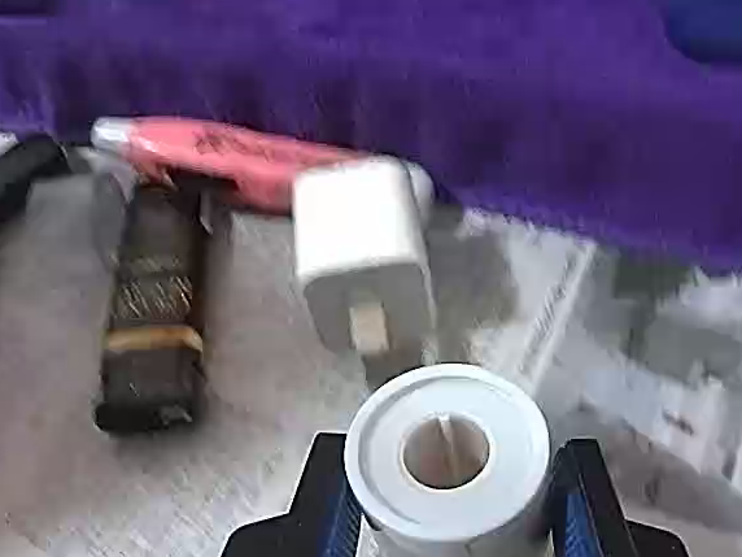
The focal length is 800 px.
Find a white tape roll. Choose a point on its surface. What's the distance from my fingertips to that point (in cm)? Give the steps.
Where the fingertips would meet: at (465, 477), depth: about 12.9 cm
White tape roll: at (444, 448), depth: about 11.2 cm
Ahead = object depth - fingertip depth = 11.2 - 12.9 = -1.7 cm
Right of the fingertips: about -0.3 cm
Down from the fingertips: about -0.9 cm
Total distance = sqrt(ahead^2 + right^2 + down^2) = sqrt((-1.7)^2 + (-0.3)^2 + (-0.9)^2) = 1.9 cm
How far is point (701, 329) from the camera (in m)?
0.165
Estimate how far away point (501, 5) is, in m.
0.246
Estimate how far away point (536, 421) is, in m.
0.108
